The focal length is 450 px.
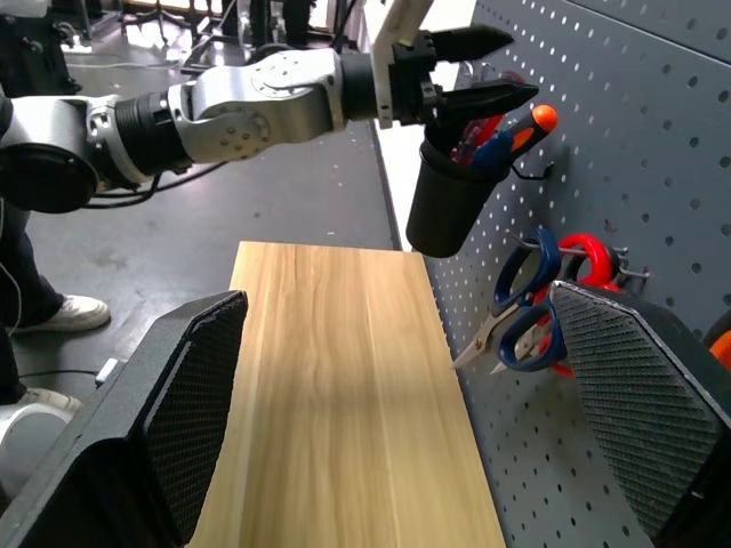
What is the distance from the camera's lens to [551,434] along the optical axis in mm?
362

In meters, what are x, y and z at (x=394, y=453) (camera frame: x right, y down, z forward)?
(0.035, 0.184, 0.448)

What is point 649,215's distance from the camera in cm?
26.1

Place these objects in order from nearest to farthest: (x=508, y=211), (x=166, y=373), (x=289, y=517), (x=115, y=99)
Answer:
(x=166, y=373) < (x=115, y=99) < (x=289, y=517) < (x=508, y=211)

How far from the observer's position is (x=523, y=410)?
1.349ft

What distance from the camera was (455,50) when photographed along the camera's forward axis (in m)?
0.328

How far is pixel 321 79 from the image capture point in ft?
1.036

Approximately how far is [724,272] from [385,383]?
1.171ft

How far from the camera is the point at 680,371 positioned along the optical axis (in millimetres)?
66

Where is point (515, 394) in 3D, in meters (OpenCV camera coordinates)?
(0.149, 0.119, 0.428)

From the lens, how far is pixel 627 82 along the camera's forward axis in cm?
28.3

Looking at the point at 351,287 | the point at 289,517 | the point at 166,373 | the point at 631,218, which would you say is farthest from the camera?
the point at 351,287

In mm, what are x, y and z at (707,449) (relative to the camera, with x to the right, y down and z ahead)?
(47, 24, 60)

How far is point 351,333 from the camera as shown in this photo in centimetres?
56.5

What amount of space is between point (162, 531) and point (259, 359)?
46.0cm

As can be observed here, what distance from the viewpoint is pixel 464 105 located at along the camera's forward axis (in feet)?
1.080

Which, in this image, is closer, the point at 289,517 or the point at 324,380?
the point at 289,517

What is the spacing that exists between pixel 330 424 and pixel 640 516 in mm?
412

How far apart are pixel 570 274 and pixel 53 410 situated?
1.522 ft

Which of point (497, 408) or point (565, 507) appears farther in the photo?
point (497, 408)

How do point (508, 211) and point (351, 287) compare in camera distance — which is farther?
point (351, 287)

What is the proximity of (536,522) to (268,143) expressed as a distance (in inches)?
15.13
